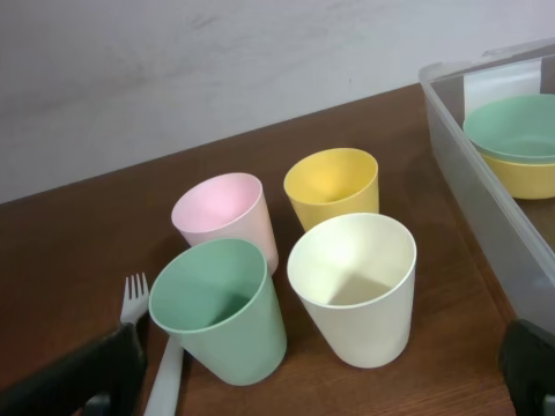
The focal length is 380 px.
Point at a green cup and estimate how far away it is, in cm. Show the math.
Location: (215, 311)
Opposite edges: (176, 257), (284, 355)
Apparent size = sqrt((284 - 176)^2 + (355 - 257)^2) = 146 px
Real size ≈ 10.2 cm
Depth = focal length * real size / apparent size = 380 * 10.2 / 146 = 26.5 cm
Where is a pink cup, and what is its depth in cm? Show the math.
Location: (221, 212)
Opposite edges: (182, 196), (271, 227)
Apparent size = sqrt((271 - 182)^2 + (227 - 196)^2) = 94 px
Real size ≈ 8.0 cm
Depth = focal length * real size / apparent size = 380 * 8.0 / 94 = 32.3 cm
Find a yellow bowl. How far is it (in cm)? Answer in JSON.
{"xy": [531, 180], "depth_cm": 32.8}
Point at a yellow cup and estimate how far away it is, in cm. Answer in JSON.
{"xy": [331, 180], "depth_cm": 33.6}
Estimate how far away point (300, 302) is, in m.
0.313
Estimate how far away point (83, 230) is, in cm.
48.2
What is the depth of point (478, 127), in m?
0.396
